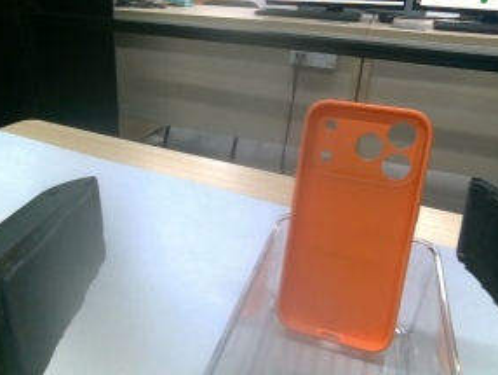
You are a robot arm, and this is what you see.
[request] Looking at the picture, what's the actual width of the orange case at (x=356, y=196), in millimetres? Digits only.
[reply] 73
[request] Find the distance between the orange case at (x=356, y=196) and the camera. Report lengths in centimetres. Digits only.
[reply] 24
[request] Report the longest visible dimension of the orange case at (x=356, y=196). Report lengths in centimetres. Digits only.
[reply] 15
